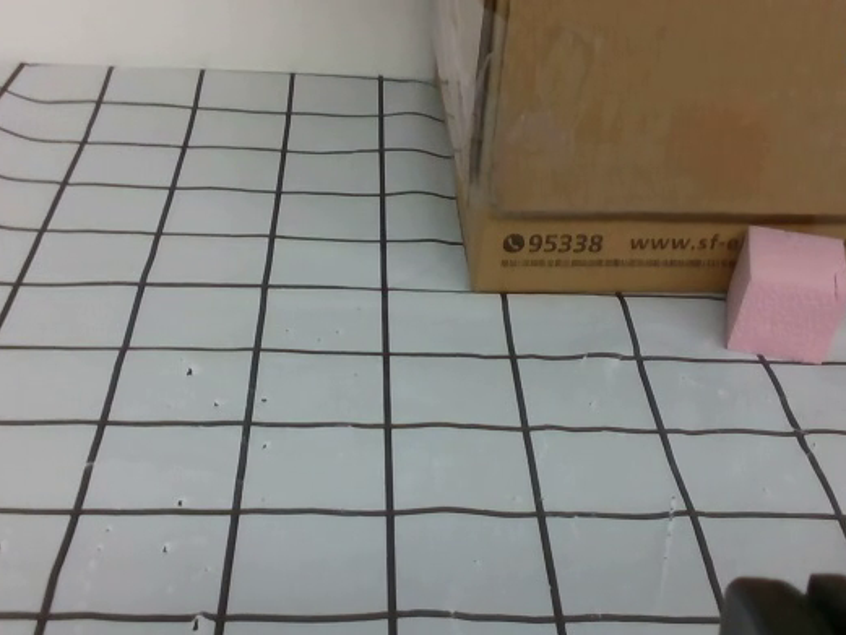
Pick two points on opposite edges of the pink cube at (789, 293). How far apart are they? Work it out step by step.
True size ~ 4.8 cm
Endpoints: (780, 357), (798, 234)
Size in the image = sqrt((798 - 780)**2 + (357 - 234)**2) = 124 px
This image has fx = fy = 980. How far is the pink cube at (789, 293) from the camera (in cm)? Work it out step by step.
Distance from the camera = focal length * true size / size in the image = 980 * 4.8 / 124 = 37.9 cm
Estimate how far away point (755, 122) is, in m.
0.354
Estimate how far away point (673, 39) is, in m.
0.330
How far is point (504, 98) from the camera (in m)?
0.342
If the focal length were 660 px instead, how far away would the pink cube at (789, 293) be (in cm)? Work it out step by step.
Distance from the camera = focal length * true size / size in the image = 660 * 4.8 / 124 = 25.5 cm
